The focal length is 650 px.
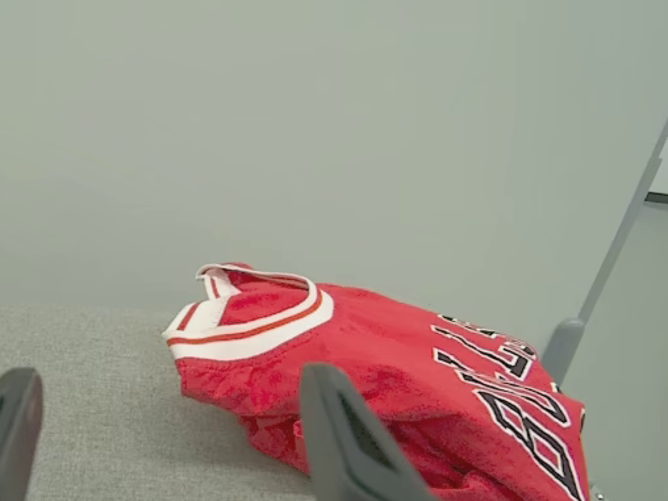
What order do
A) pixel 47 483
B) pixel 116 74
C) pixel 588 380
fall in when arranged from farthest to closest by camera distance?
pixel 588 380 → pixel 116 74 → pixel 47 483

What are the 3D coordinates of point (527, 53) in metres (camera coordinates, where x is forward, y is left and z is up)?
(0.838, -0.205, 0.213)

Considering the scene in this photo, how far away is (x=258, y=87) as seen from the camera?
0.754 m

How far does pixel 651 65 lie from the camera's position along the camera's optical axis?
0.891 meters

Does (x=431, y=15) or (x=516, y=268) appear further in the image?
(x=516, y=268)

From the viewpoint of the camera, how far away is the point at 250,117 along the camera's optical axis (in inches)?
30.10

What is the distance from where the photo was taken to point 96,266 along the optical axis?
76.7 cm

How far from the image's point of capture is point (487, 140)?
2.834ft

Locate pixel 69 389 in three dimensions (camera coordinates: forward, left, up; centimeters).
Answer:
(33.5, 14.3, -7.7)

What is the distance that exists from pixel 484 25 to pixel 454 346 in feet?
1.699

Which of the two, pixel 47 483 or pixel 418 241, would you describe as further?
pixel 418 241

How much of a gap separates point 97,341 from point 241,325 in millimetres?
138

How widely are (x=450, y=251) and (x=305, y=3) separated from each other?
1.180ft

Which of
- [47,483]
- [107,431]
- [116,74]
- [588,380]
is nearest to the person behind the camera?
[47,483]

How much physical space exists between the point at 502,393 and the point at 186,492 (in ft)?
0.519

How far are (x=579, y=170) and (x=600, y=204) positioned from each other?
6.1cm

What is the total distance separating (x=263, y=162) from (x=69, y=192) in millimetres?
230

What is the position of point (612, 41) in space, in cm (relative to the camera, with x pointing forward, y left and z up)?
(86.3, -29.7, 22.6)

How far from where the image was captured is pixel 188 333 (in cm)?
30.0

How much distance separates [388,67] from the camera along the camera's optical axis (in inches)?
31.22

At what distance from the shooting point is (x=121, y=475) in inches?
11.14

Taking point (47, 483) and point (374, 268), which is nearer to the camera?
point (47, 483)

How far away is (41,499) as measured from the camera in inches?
9.99
